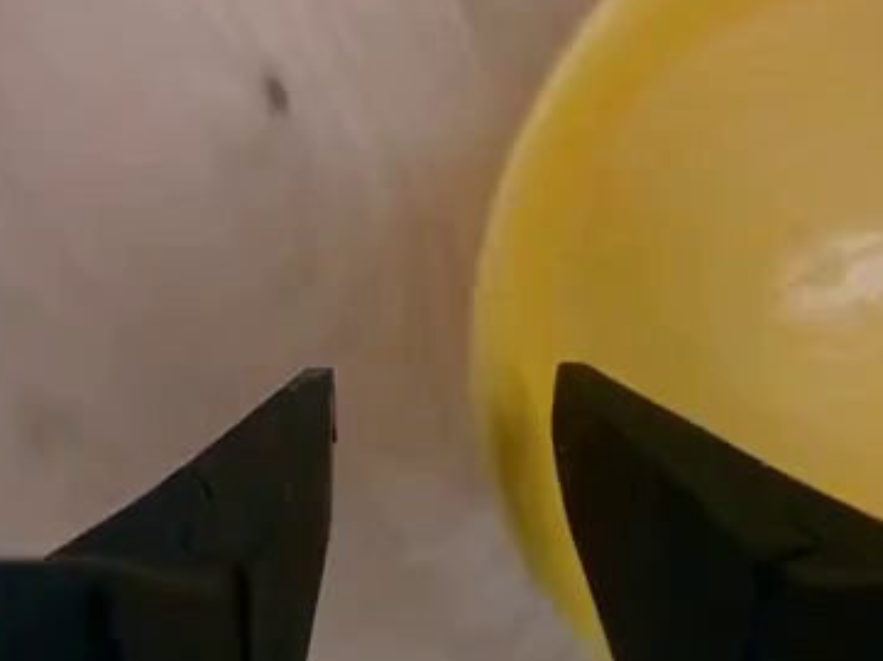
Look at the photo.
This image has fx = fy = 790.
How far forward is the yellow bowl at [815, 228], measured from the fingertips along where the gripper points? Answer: ~2.3cm
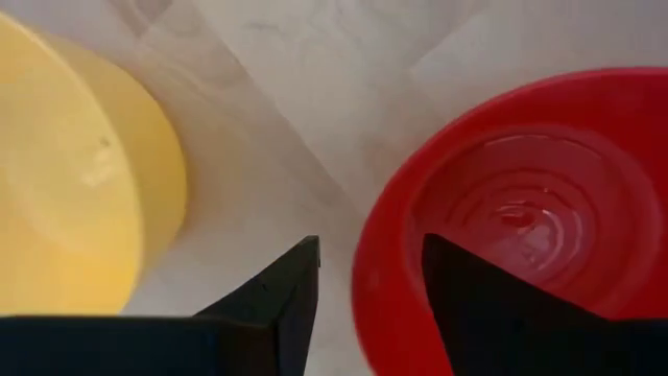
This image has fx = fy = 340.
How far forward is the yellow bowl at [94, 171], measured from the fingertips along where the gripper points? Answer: ~4.9cm
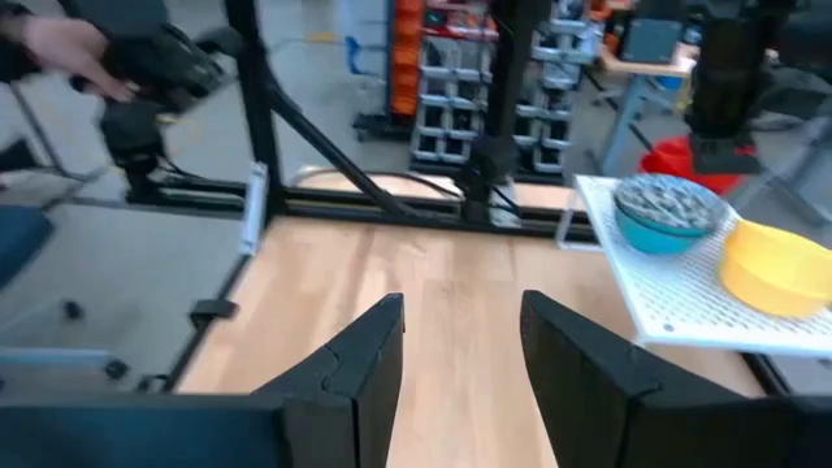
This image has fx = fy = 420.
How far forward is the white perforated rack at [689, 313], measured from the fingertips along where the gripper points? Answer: ~28.9cm
